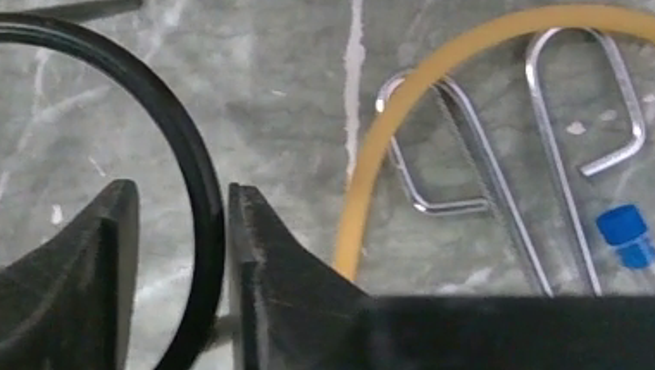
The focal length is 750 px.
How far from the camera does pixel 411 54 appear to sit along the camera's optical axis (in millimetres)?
248

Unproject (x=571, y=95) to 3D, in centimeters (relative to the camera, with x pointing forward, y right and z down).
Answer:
(24.9, 7.6, -2.9)

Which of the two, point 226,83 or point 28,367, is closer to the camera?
point 28,367

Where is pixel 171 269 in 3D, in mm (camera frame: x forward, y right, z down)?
(253, -53, 29)

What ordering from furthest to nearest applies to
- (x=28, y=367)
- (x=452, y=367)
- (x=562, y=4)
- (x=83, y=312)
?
1. (x=562, y=4)
2. (x=83, y=312)
3. (x=28, y=367)
4. (x=452, y=367)

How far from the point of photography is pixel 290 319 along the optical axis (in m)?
0.081

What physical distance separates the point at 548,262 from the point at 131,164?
0.456 ft

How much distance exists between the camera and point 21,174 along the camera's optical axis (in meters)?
0.252

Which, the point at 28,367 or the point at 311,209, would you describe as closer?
the point at 28,367

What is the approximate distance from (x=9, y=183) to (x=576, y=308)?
0.810 ft

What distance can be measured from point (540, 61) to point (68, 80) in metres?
0.157

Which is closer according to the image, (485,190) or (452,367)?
(452,367)

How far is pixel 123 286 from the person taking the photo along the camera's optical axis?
0.475ft

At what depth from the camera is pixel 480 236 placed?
0.826ft

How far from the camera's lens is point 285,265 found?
0.101m

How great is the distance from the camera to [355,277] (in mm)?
253

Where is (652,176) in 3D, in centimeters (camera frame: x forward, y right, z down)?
(25.0, 9.9, -0.4)

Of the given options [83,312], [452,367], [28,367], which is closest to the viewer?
[452,367]

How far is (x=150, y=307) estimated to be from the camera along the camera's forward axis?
0.835ft

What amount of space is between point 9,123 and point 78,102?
0.027 m

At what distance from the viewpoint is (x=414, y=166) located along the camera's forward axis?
25.0cm

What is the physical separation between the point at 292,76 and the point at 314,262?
0.152 metres

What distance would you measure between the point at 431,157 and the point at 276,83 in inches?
2.20
